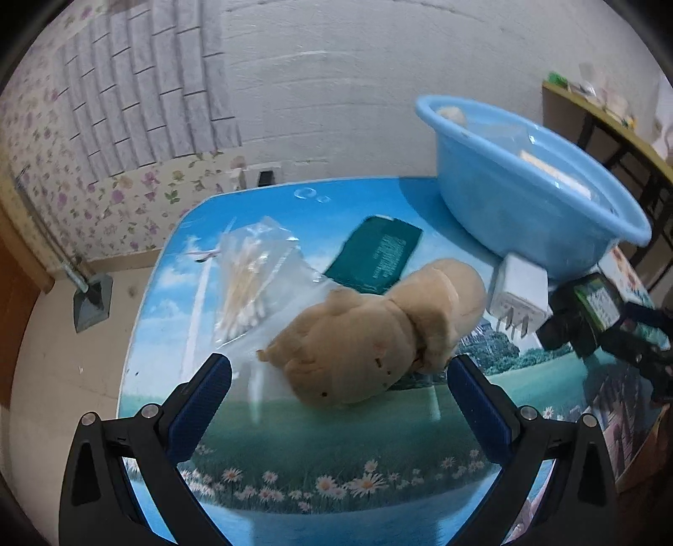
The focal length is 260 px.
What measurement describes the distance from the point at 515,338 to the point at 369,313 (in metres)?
0.115

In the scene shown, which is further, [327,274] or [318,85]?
[318,85]

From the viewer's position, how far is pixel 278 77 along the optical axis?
465 mm

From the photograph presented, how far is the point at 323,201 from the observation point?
0.236m

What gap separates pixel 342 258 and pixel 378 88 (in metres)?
0.578

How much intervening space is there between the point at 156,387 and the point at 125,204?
0.926 meters

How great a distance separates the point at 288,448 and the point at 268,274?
0.330 ft

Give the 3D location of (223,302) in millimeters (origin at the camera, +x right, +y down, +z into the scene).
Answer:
(-69, 13, 145)

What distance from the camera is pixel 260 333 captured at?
149mm

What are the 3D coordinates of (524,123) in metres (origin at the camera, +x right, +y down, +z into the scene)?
(0.241, -0.204, 0.220)

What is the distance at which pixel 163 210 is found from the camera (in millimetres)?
730

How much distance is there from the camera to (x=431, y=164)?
0.685m

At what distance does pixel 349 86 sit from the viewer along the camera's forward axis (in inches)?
19.68

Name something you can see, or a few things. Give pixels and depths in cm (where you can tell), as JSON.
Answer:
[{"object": "white charger", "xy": [521, 289], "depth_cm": 13.4}, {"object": "green packet", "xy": [378, 255], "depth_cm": 17.4}, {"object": "dustpan", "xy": [90, 298]}, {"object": "tan plush pig", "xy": [373, 327], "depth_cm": 10.0}]

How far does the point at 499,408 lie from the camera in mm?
63

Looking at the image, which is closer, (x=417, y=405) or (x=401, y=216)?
(x=417, y=405)

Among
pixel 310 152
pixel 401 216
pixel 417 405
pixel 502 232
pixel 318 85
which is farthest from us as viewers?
pixel 310 152

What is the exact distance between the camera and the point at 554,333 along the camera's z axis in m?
0.122
